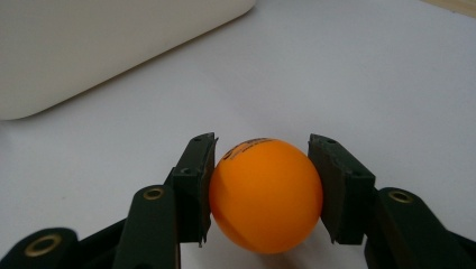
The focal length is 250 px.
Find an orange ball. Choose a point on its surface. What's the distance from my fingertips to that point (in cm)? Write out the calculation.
Where the fingertips would meet: at (256, 148), depth ~ 11.2 cm
Orange ball: at (265, 183), depth ~ 6.9 cm
Forward = object depth - fingertip depth = 6.9 - 11.2 = -4.3 cm
Right of the fingertips ~ -0.1 cm
Down from the fingertips ~ 0.7 cm
Total distance = sqrt(forward**2 + right**2 + down**2) = sqrt((-4.3)**2 + (-0.1)**2 + 0.7**2) = 4.4 cm
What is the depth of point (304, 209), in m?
0.071
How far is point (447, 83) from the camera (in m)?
0.165
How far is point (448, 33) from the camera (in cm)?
19.8
